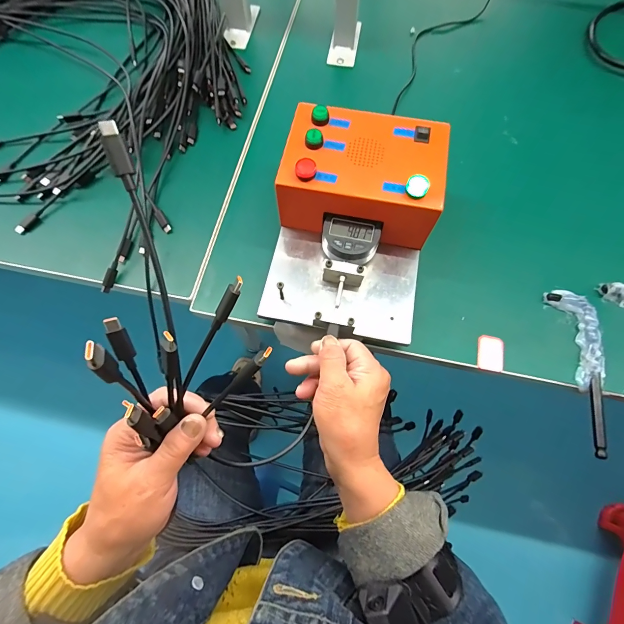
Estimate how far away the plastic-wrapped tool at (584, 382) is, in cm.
33.5
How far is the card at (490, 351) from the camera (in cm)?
34.1
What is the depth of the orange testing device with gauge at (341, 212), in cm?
33.0
